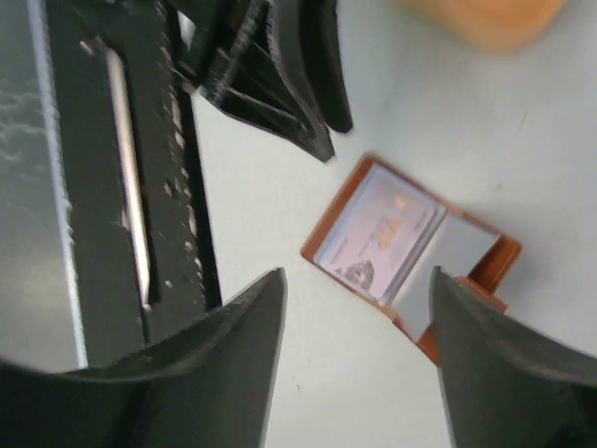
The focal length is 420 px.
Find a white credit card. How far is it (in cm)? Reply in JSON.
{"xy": [379, 237], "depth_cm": 33.8}
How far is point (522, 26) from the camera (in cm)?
29.8
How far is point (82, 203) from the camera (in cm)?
37.5
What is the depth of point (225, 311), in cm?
10.5
